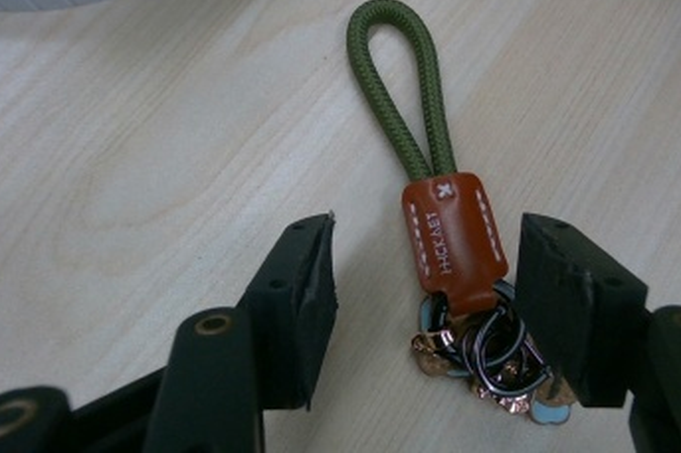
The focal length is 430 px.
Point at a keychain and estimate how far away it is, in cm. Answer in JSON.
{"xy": [472, 343], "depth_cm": 12.2}
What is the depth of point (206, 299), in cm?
12.6
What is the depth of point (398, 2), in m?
0.144
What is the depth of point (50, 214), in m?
0.125
